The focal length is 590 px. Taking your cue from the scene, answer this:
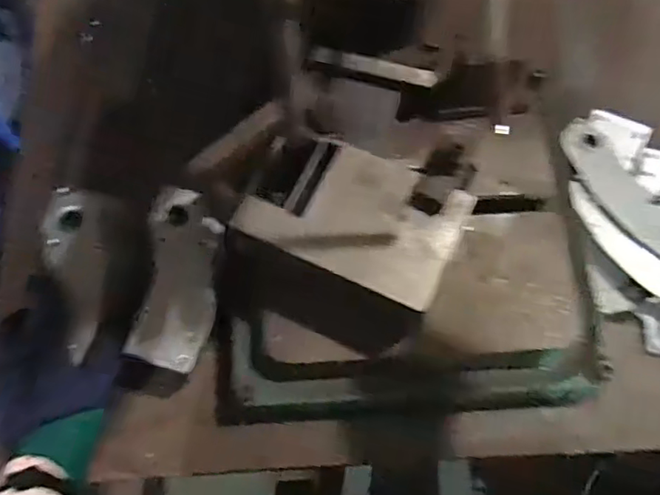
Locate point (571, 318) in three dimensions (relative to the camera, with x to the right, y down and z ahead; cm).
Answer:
(22.7, 6.6, 55.5)

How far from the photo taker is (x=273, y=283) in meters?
0.59

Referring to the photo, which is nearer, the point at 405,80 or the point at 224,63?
the point at 405,80

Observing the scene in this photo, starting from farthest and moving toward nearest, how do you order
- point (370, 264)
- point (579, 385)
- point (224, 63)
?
1. point (224, 63)
2. point (579, 385)
3. point (370, 264)

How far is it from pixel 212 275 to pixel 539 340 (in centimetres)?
32.1

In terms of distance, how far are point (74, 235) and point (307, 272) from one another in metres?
0.23

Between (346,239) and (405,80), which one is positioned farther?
(405,80)

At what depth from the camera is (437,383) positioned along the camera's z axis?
585mm

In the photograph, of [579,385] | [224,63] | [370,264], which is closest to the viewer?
[370,264]

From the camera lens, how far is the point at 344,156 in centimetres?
52.9

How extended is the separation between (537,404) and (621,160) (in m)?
0.30

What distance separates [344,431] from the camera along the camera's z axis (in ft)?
1.96

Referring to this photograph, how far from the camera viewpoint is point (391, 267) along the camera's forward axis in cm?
49.3

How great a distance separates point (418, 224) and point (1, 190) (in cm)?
77.9

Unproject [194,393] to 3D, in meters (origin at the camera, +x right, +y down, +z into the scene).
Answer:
(-0.139, 0.150, 0.608)

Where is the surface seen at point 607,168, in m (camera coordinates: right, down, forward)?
(0.307, -0.087, 0.653)

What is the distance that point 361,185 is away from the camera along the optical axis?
0.52 m

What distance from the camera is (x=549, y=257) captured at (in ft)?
1.88

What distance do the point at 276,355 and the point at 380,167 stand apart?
0.20m

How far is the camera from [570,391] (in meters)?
0.57

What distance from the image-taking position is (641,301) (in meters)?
0.61

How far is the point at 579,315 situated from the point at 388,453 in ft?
0.76

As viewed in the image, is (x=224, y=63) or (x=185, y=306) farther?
(x=224, y=63)
